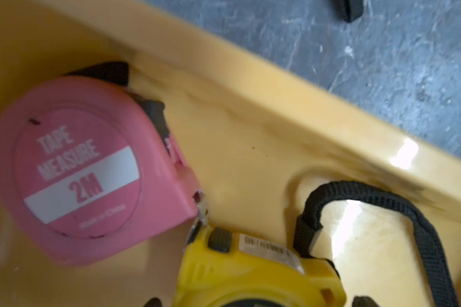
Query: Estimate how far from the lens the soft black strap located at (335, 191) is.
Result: I'd say 0.10 m.
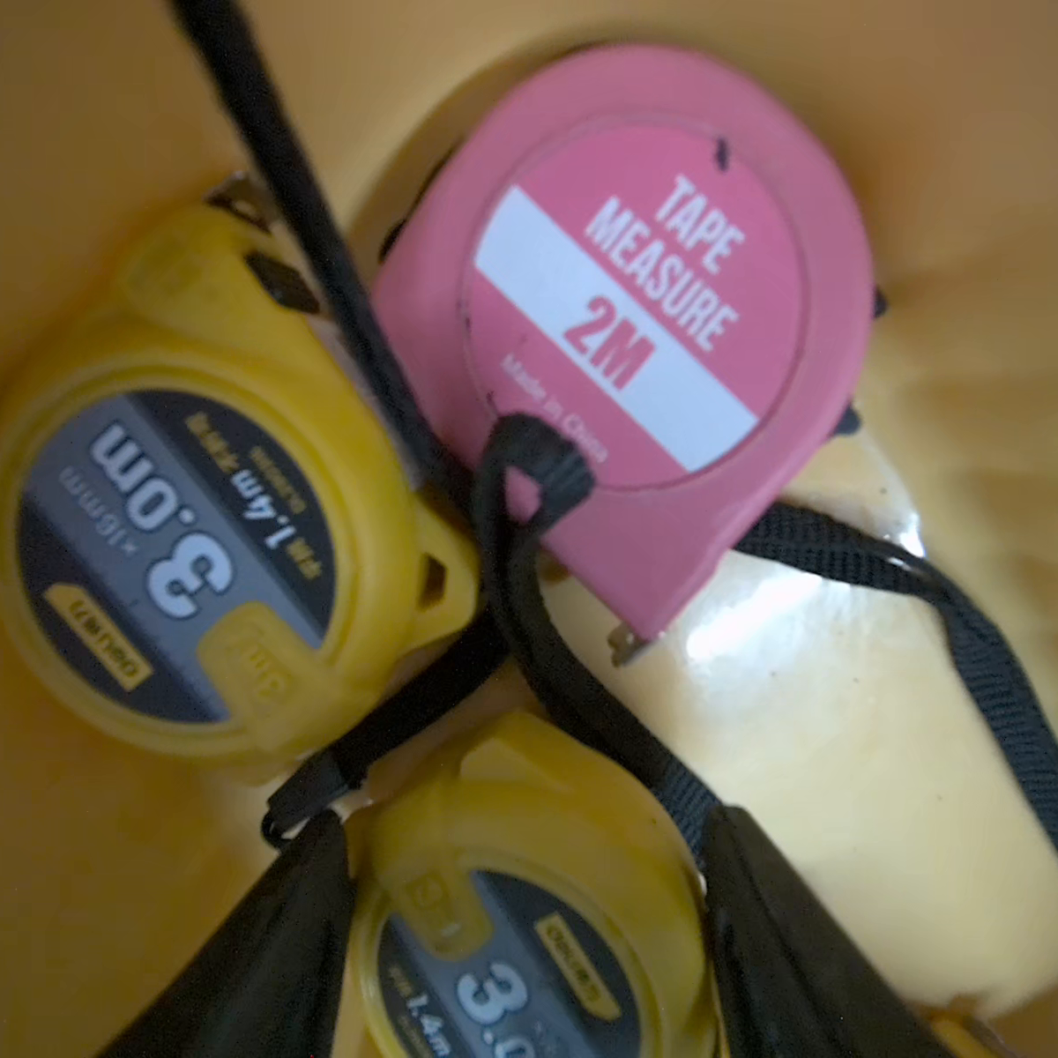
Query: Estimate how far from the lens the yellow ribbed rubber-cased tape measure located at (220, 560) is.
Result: I'd say 0.07 m.
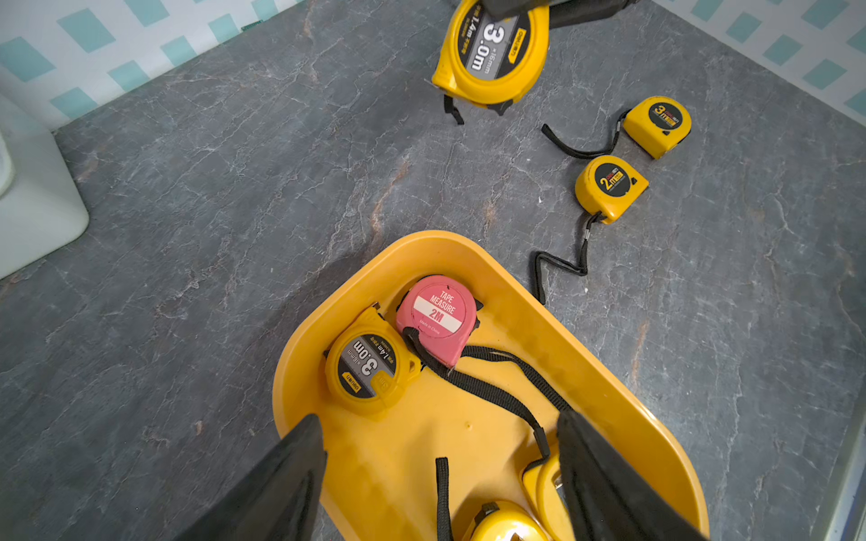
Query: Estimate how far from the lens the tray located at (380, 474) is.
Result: I'd say 0.21 m.
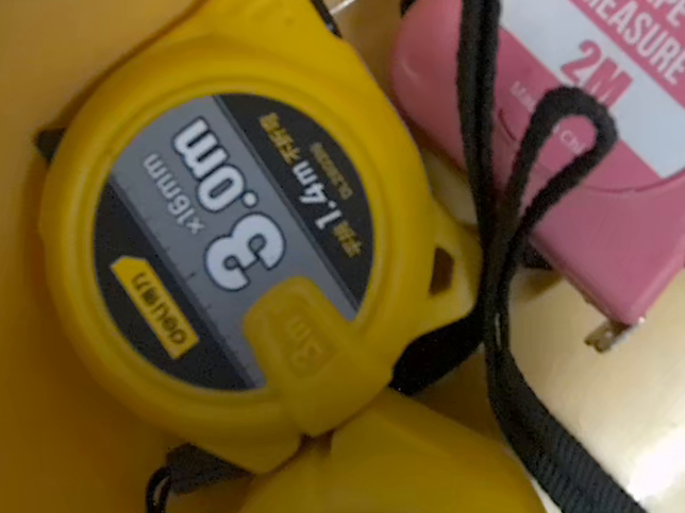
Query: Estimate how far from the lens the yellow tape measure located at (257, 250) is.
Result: I'd say 0.10 m.
